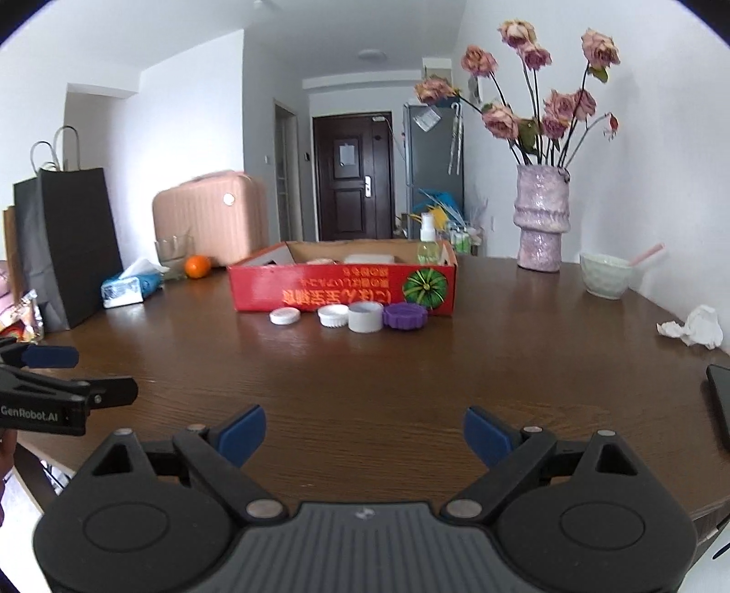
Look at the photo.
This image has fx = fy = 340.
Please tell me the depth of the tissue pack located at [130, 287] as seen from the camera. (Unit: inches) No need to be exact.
Close to 22in.
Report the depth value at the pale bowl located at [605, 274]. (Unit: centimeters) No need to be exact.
The camera is 48cm from the pale bowl located at [605, 274].
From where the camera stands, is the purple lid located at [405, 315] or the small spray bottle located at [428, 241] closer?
Closer: the purple lid
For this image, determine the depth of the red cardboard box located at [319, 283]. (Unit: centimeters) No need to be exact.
Close to 45cm.
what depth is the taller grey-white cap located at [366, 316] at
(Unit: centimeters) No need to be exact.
Somewhere near 39cm.
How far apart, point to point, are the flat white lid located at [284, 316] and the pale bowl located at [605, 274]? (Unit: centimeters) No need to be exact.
Just about 53cm.
